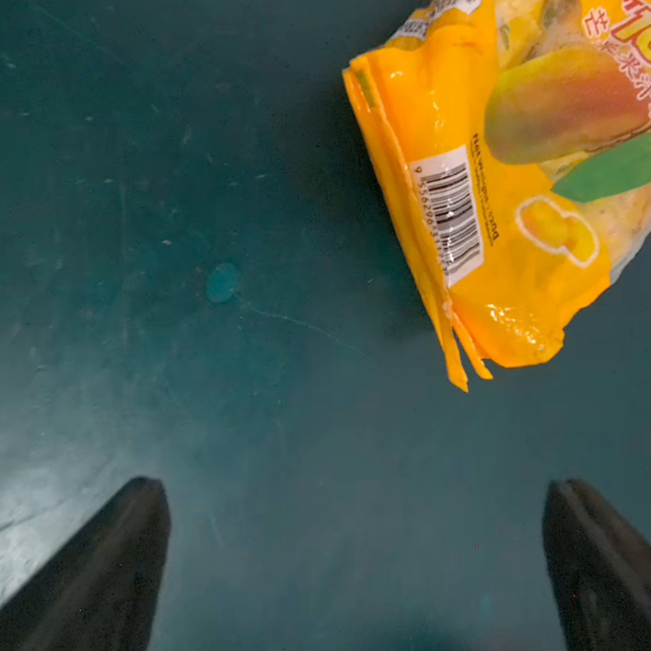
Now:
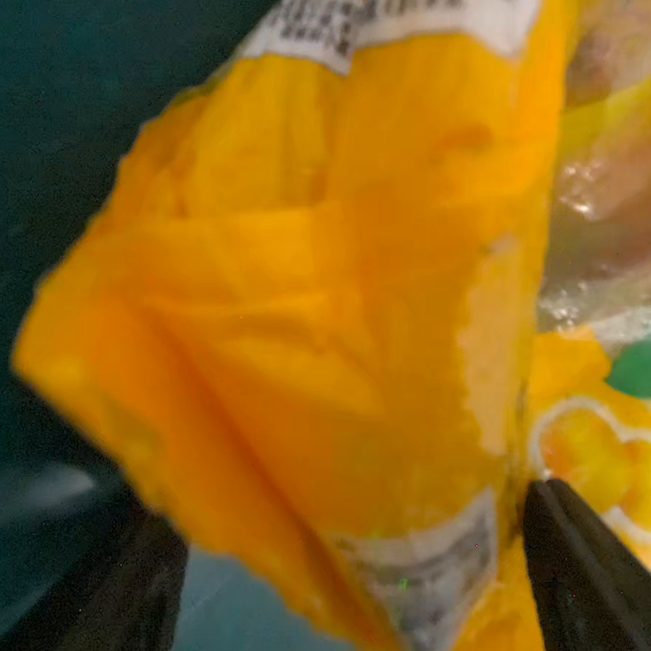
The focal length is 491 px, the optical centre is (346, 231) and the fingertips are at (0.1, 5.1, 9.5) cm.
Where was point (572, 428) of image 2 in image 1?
[537, 211]
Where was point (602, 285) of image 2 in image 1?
[539, 145]
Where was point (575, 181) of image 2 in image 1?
[518, 95]
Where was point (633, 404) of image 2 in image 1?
[567, 202]
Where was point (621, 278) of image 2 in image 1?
[548, 142]
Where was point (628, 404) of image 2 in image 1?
[564, 202]
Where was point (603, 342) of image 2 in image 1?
[546, 173]
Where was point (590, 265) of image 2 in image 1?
[532, 135]
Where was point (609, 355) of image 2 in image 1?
[551, 179]
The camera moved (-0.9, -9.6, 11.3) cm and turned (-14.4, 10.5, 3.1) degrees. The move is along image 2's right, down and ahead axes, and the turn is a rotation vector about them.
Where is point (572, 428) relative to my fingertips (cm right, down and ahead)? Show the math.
In image 1: (537, 211)
Lens distortion: small
Corrected for the turn = (537, 211) rotated by (14.4, -10.5, -3.1) degrees = (440, 80)
Parallax in y = 80 - 428 = -348 px
Pixels from centre = 80 - 231 = -151 px
Depth = (focal length * move down - pixels from centre * move ahead) / parallax = (491 * (-9.6) - (-151) * 11.3) / (-348) = (-4713.6 - (-1706.3)) / (-348) = -3007.3 / (-348) = 8.6 cm
Right of the camera ~ 4.0 cm
Down from the camera ~ 3.2 cm
From the fingertips = (right, down, depth) - fingertips = (4.0, 3.2, 8.6) - (0.1, 5.1, 9.5) = (3.9, -1.9, -0.9) cm
Between the fingers? no
